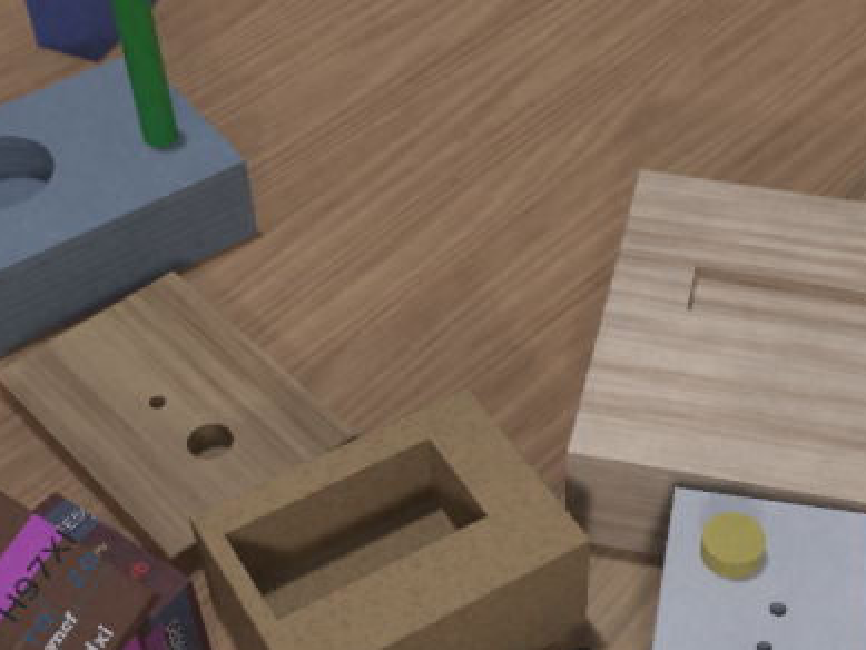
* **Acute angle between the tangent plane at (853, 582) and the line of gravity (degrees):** 90
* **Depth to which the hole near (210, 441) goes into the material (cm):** 1.1
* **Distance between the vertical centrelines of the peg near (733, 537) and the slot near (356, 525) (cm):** 10.8
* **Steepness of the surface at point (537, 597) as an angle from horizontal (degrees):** 90
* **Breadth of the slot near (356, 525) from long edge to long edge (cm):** 3.5
